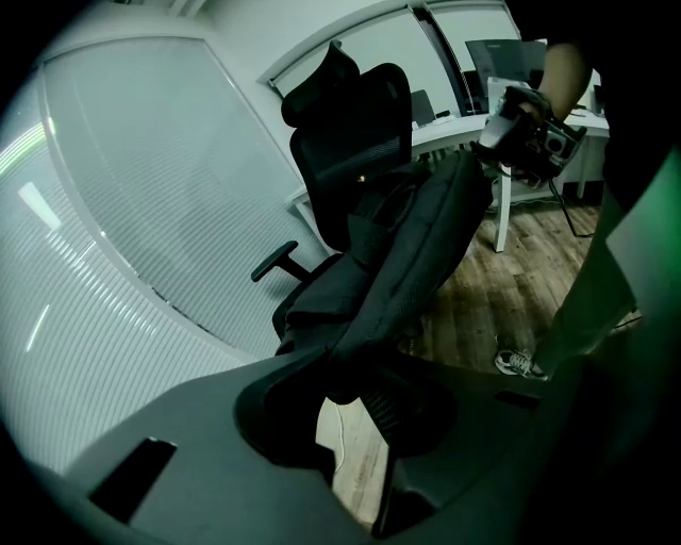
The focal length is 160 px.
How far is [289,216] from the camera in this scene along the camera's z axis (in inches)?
43.38

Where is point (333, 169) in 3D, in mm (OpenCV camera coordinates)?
(-26, -357, 520)

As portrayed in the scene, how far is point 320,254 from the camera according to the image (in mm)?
1343

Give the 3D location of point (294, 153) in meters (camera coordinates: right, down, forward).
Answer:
(-0.206, -0.514, 0.608)

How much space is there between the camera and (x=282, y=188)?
3.524 ft

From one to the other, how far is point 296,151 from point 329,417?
4.351ft

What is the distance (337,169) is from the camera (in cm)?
50.7

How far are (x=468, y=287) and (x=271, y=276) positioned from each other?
119.6cm

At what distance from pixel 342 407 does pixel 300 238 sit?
111.2 centimetres

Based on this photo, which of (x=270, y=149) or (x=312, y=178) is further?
(x=270, y=149)

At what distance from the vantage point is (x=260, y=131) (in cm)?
91.8

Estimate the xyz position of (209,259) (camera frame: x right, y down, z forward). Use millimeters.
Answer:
(-600, -48, 614)

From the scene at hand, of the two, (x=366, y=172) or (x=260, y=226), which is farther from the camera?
(x=260, y=226)

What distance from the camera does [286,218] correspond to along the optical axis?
3.520 ft

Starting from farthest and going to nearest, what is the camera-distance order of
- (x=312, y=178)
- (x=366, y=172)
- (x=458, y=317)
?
(x=458, y=317) > (x=312, y=178) > (x=366, y=172)

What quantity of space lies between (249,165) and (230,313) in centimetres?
89.6

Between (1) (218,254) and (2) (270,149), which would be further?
(2) (270,149)

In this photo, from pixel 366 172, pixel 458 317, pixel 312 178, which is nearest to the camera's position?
pixel 366 172

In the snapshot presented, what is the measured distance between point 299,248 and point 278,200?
37.1cm

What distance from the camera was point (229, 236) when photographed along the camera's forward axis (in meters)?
0.71

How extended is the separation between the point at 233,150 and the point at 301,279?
0.91 m

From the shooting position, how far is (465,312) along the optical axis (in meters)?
0.76

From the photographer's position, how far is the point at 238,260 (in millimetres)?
745
